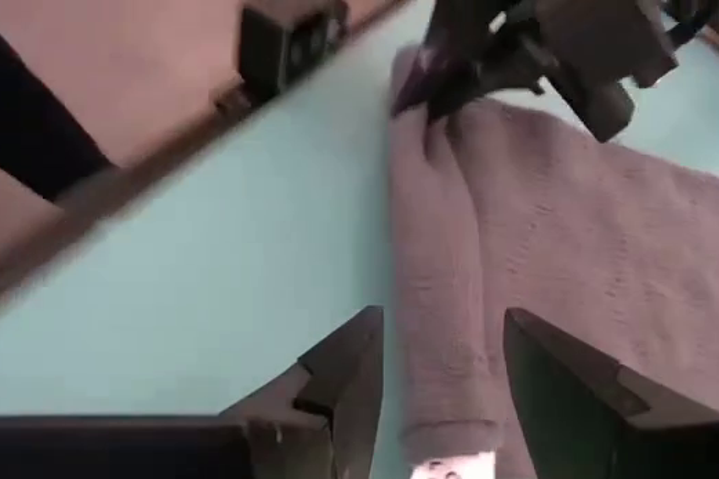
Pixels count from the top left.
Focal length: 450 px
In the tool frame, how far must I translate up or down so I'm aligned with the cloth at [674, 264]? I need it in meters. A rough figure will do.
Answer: down by 0.06
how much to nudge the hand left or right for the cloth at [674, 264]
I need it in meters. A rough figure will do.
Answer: right by 0.18
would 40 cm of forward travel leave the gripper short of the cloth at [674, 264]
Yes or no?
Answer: No.
